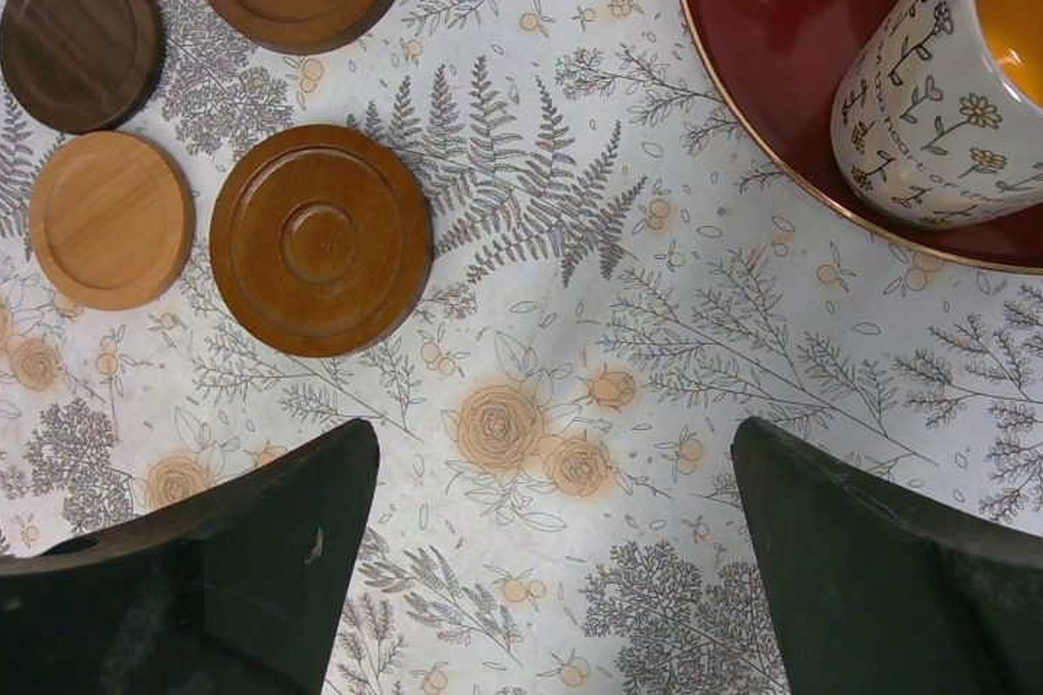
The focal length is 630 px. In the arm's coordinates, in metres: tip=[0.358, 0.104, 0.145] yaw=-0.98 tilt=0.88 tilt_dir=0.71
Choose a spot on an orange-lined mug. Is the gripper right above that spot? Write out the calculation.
Orange-lined mug: pixel (997, 116)
Where the gripper would land: (600, 394)
Gap right in the picture: about 0.114 m
Gap up in the picture: about 0.081 m
Picture right, in the arm's axes = (cos(yaw), sin(yaw)) = (cos(-0.98), sin(-0.98)) = (0.557, -0.830)
Picture up, in the arm's axes = (-sin(yaw), cos(yaw)) = (0.830, 0.557)
Move = gap right * picture right + gap up * picture up = 0.114 * (0.557, -0.830) + 0.081 * (0.830, 0.557) = (0.131, -0.050) m
New position = tip + move = (0.358, 0.104) + (0.131, -0.050) = (0.489, 0.054) m
Length of the move = sqrt(0.131^2 + (-0.050)^2) = 0.140 m
Lined up (within 0.02 m)? 0.140 >= 0.02, so no
